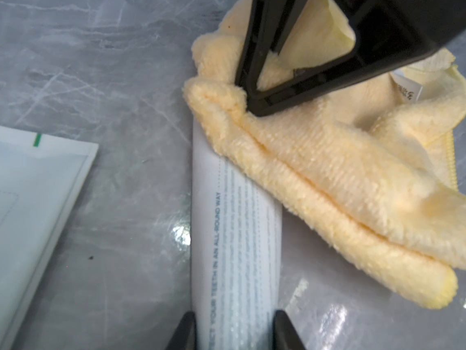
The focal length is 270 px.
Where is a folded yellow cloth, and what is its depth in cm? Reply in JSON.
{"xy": [353, 184], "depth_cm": 9.9}
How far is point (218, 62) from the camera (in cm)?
12.5
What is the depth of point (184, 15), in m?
0.164
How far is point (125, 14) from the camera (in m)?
0.155
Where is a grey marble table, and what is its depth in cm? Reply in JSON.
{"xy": [23, 36], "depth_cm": 13.6}
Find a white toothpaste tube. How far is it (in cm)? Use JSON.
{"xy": [235, 236], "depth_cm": 9.9}
